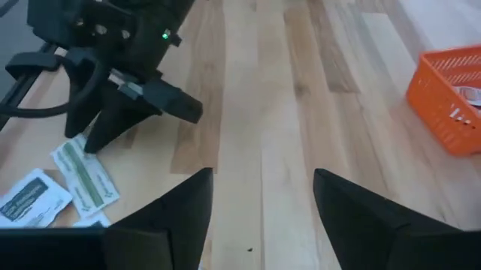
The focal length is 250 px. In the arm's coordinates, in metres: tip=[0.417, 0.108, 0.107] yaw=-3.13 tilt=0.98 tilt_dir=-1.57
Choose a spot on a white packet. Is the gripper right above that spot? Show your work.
White packet: pixel (32, 203)
Where the gripper would land: (252, 239)
Error right in the picture ≈ -0.193 m
Error up in the picture ≈ 0.025 m
Picture right, in the arm's axes = (cos(yaw), sin(yaw)) = (cos(-3.13), sin(-3.13)) = (-1.000, -0.012)
Picture up, in the arm's axes = (-sin(yaw), cos(yaw)) = (0.012, -1.000)
Move = error right × picture right + error up × picture up = -0.193 × (-1.000, -0.012) + 0.025 × (0.012, -1.000) = (0.193, -0.023) m
Target = tip + move = (0.417, 0.108) + (0.193, -0.023) = (0.610, 0.085) m
Length of the move = √(0.193² + (-0.023)²) = 0.194 m
Lined up (within 0.02 m)? 0.194 ≥ 0.02, so no
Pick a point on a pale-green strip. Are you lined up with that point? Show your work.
Pale-green strip: pixel (86, 180)
Where the gripper would land: (252, 239)
Error right in the picture ≈ -0.155 m
Error up in the picture ≈ 0.049 m
Picture right, in the arm's axes = (cos(yaw), sin(yaw)) = (cos(-3.13), sin(-3.13)) = (-1.000, -0.012)
Picture up, in the arm's axes = (-sin(yaw), cos(yaw)) = (0.012, -1.000)
Move = error right × picture right + error up × picture up = -0.155 × (-1.000, -0.012) + 0.049 × (0.012, -1.000) = (0.156, -0.047) m
Target = tip + move = (0.417, 0.108) + (0.156, -0.047) = (0.573, 0.061) m
Length of the move = √(0.156² + (-0.047)²) = 0.163 m
Lined up (within 0.02 m)? 0.163 ≥ 0.02, so no
